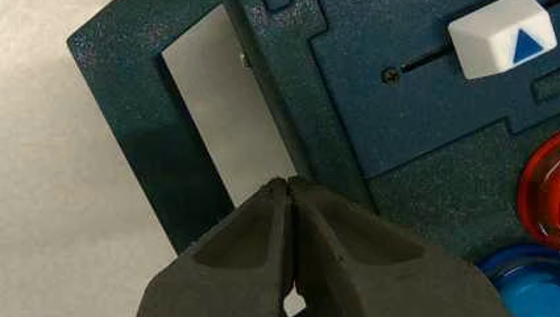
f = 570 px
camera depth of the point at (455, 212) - 15 centimeters.
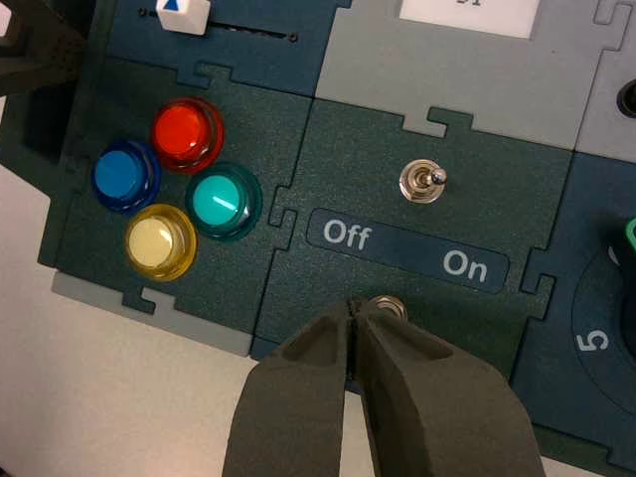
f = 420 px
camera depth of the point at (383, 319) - 11 centimeters.
